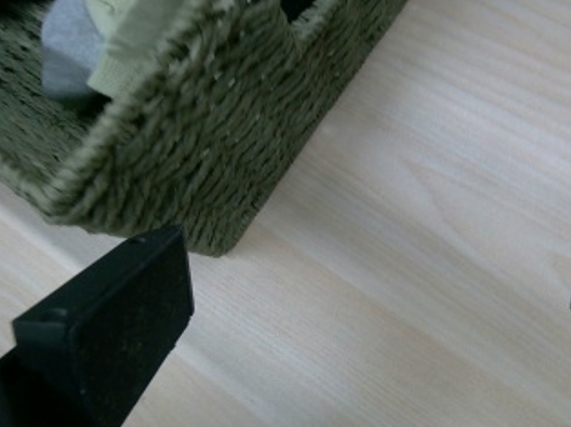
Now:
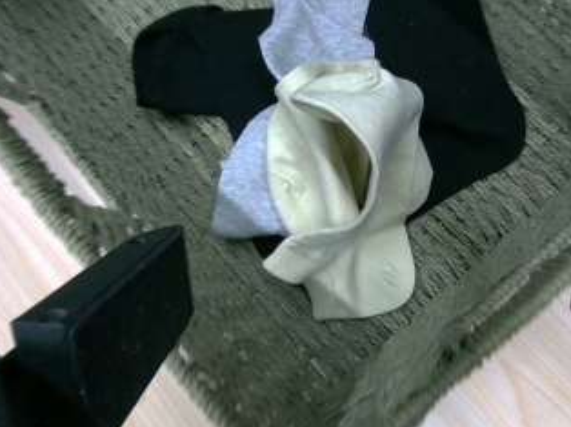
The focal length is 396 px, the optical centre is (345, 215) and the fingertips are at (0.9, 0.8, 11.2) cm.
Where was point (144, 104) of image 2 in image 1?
out of view
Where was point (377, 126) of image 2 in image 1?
out of view
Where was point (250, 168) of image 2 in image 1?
[71, 9]
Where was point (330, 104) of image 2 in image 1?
out of view
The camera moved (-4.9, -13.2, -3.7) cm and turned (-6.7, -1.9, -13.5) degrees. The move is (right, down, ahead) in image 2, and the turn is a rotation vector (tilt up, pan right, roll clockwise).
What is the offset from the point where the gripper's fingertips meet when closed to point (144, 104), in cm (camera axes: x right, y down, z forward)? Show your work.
In image 1: out of view, so can't triangulate
Depth ≈ 25.1 cm
Right of the camera ≈ -12.9 cm
Down from the camera ≈ -7.1 cm
Offset = (right, down, depth) - fingertips = (-12.9, -7.1, 25.1) - (0.9, 0.8, 11.2) = (-13.8, -7.9, 13.9) cm
Between the fingers? no
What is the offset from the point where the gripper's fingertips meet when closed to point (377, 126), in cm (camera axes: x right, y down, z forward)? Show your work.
In image 1: out of view, so can't triangulate
Depth ≈ 17.7 cm
Right of the camera = (x - centre x) × depth / focal length = (377 - 345) × 17.7 / 396 = 1.4 cm
Down from the camera = (y - centre y) × depth / focal length = (126 - 215) × 17.7 / 396 = -4.0 cm
Offset = (right, down, depth) - fingertips = (1.4, -4.0, 17.7) - (0.9, 0.8, 11.2) = (0.5, -4.8, 6.5) cm
Between the fingers? no
